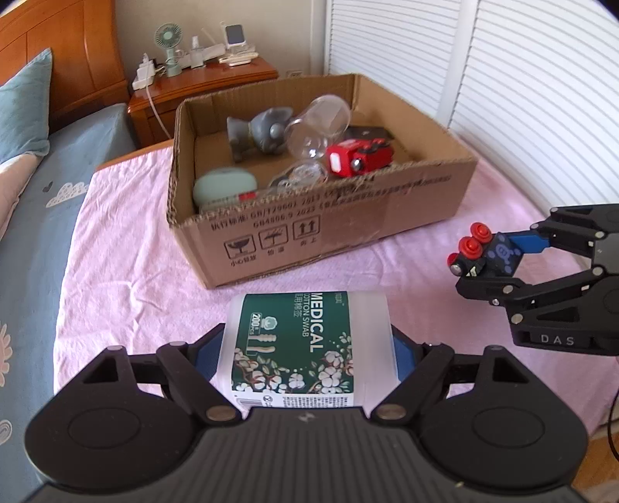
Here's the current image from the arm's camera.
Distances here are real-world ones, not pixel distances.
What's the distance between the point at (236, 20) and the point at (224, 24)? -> 0.051 metres
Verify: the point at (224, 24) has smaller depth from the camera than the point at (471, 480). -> no
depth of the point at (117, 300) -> 0.215 metres
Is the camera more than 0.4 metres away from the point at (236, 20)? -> yes
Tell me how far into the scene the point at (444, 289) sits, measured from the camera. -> 0.224 metres
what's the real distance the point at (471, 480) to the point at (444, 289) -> 0.209 metres
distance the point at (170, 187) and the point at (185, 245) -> 0.046 metres
